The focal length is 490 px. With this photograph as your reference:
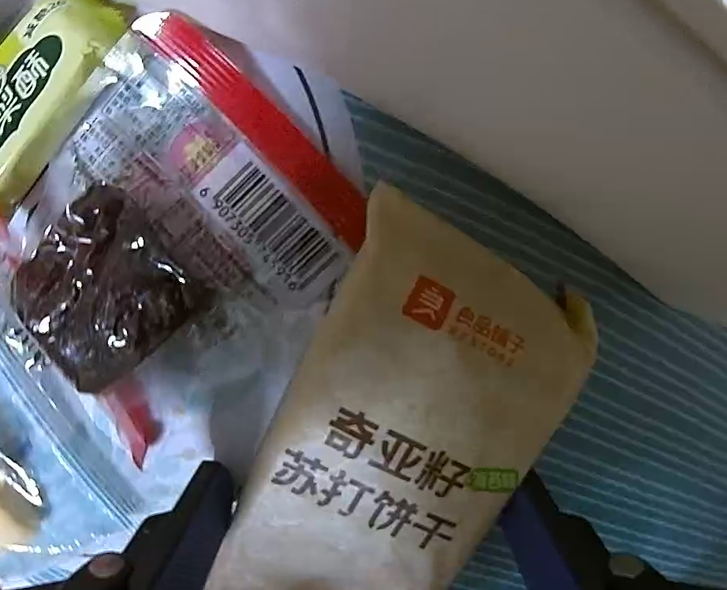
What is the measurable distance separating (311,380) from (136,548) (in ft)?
0.163

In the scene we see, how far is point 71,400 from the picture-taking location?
0.131 m

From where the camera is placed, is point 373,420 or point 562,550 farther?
point 373,420

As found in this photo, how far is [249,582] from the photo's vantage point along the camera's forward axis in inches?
4.18

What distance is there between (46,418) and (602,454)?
18.4 centimetres

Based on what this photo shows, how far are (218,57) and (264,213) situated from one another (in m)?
0.049

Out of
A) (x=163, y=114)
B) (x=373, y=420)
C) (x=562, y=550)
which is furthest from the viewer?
(x=163, y=114)

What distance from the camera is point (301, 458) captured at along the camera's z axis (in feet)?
0.334

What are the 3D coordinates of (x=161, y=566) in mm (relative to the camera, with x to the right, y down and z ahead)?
(-36, 47, 71)

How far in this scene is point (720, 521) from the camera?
0.139 metres

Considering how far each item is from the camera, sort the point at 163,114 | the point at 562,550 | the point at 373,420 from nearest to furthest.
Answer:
the point at 562,550
the point at 373,420
the point at 163,114

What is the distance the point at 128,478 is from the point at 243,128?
0.366ft

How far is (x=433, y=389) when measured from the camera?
0.099 m

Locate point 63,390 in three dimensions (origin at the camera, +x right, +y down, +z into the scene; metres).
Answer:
(-0.096, 0.028, 0.131)

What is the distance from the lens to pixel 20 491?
0.133 meters

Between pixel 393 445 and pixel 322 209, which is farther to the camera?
pixel 322 209

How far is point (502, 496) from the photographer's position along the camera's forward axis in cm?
10.4

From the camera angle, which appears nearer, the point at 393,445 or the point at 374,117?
the point at 393,445

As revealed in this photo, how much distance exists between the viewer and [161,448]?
132mm

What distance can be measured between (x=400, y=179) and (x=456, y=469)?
0.252 feet

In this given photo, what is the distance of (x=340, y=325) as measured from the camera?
95 millimetres

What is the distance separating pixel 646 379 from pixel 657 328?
0.017 meters

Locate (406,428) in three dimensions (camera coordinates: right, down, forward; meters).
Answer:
(0.009, 0.029, 0.101)
